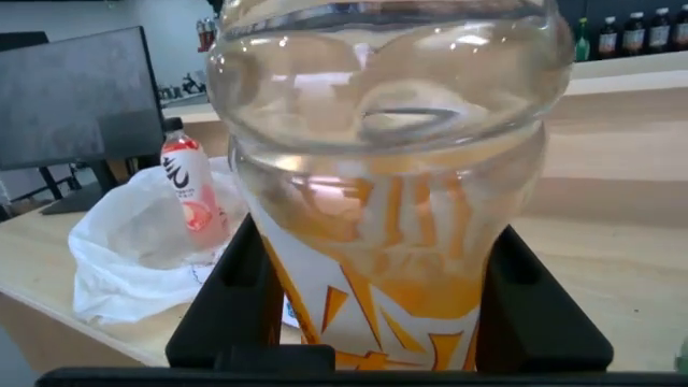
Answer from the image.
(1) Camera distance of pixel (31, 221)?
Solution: About 91.8 cm
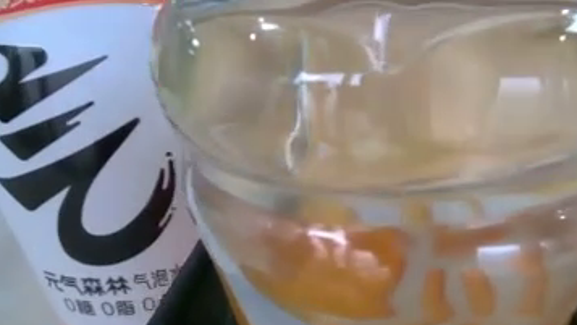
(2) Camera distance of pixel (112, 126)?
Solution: About 11.3 cm
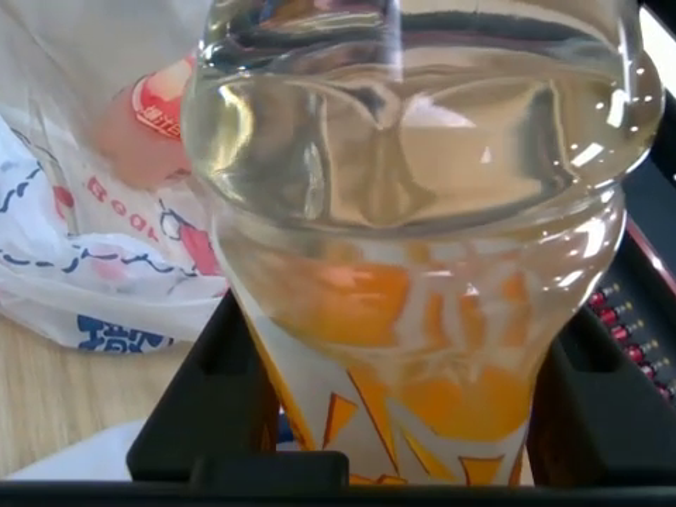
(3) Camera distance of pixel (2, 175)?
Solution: About 18.0 cm
